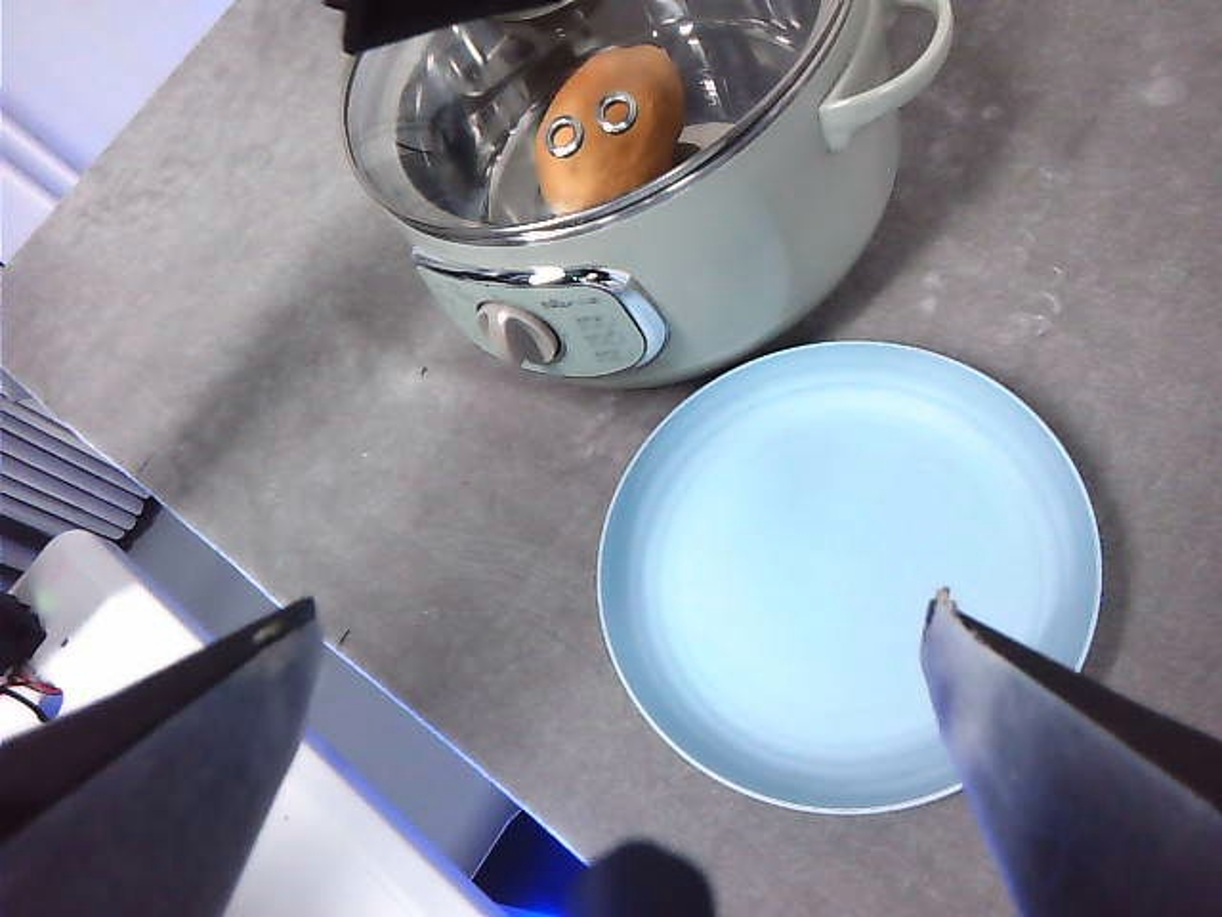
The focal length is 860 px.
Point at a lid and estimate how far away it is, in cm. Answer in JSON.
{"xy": [442, 115], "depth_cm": 44.5}
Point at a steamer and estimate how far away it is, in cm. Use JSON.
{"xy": [743, 230], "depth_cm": 34.4}
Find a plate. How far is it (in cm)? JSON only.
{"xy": [850, 572], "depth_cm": 36.5}
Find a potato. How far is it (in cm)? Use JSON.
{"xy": [602, 123], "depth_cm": 38.4}
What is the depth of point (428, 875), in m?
0.387
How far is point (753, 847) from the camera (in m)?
0.337
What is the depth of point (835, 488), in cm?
38.3
